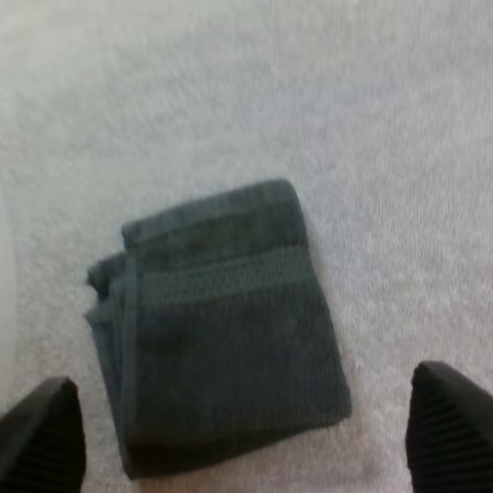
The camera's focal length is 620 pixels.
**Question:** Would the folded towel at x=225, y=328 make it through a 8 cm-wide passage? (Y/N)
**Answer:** N

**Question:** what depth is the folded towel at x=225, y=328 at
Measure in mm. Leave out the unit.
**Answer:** 393

